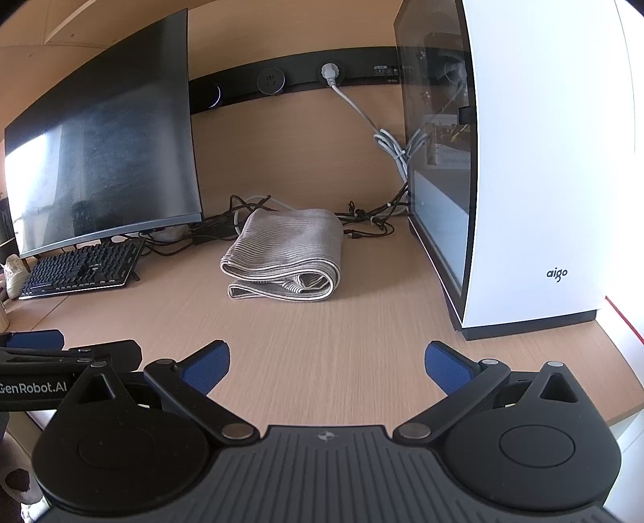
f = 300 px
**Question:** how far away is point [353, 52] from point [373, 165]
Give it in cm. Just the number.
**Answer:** 24.8

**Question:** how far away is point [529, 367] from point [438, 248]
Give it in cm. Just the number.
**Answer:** 19.7

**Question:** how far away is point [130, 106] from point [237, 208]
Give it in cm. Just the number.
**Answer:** 30.2

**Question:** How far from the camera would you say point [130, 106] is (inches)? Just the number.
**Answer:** 15.5

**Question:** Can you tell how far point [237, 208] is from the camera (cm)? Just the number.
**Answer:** 56.1

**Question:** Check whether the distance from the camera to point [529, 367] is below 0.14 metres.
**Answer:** no

